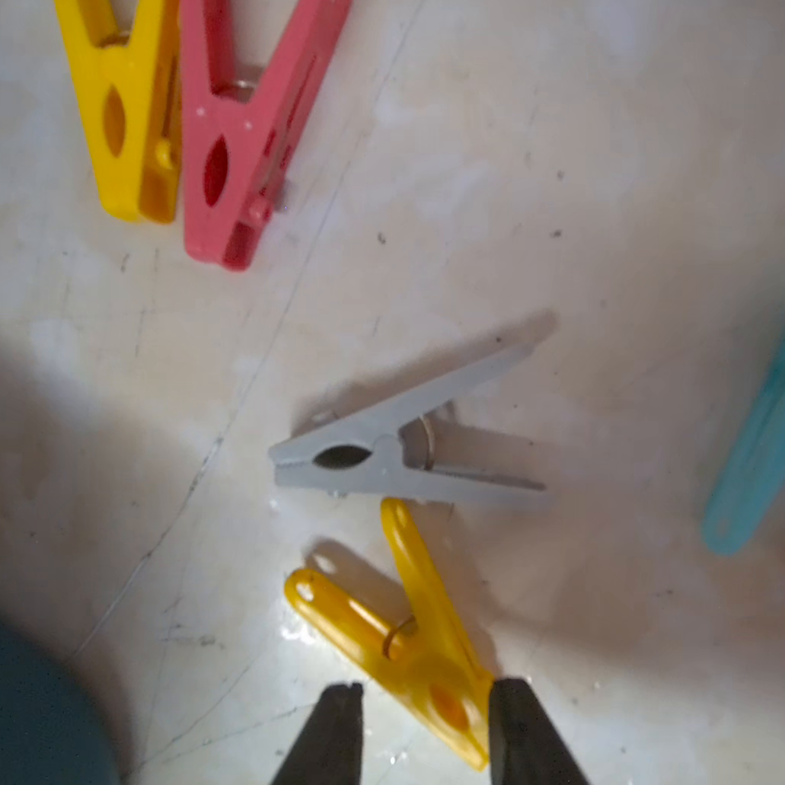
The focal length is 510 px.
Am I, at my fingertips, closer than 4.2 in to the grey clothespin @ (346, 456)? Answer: Yes
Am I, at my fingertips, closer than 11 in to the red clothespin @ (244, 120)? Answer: Yes
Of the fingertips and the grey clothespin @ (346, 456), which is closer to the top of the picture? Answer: The grey clothespin @ (346, 456)
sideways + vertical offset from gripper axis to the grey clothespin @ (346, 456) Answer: 0.8 in to the left, 1.4 in up
